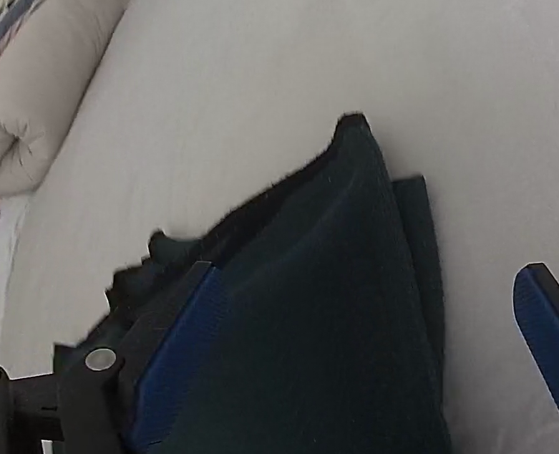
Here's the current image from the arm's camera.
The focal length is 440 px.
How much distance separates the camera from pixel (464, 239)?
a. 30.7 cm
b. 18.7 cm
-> b
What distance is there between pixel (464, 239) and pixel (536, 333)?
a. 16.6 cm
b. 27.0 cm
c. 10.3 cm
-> c
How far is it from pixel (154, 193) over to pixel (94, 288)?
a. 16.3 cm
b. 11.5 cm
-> a
